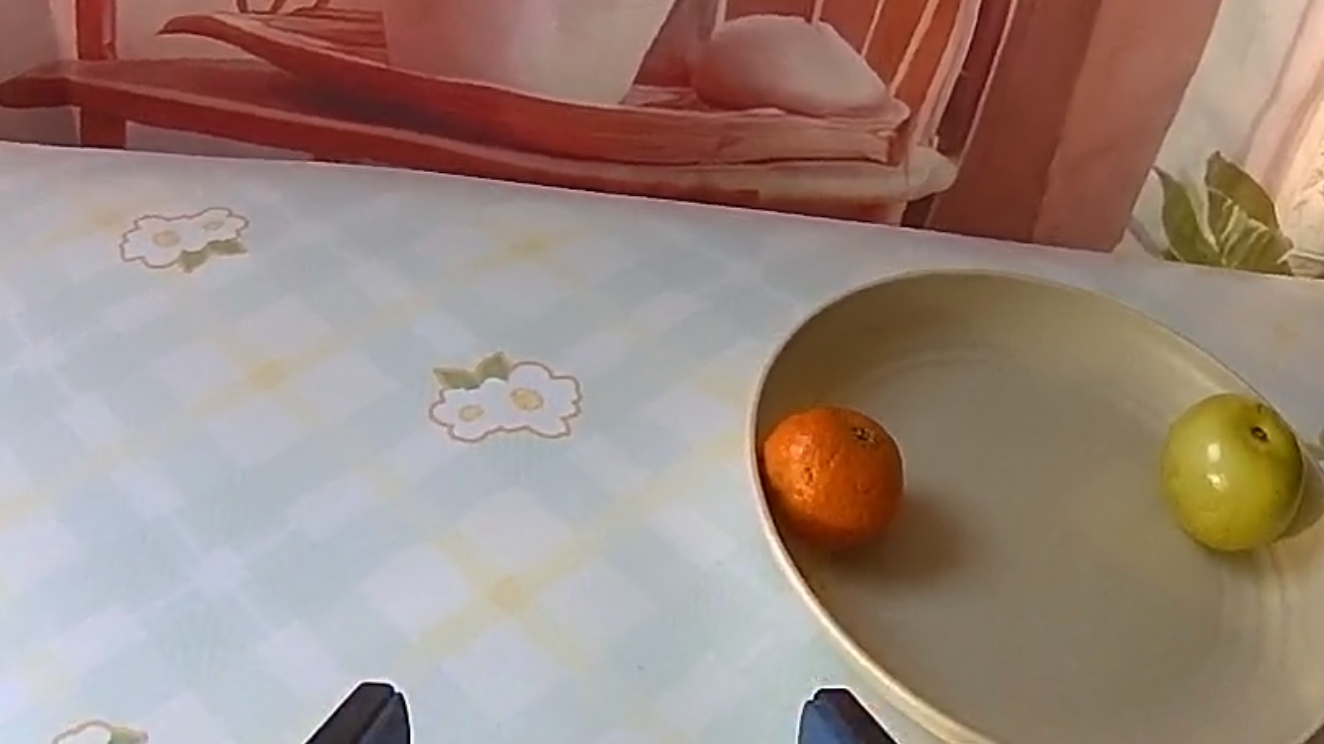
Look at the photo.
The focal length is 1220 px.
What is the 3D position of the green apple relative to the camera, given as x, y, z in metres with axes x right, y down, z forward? (0.189, 0.011, 0.325)
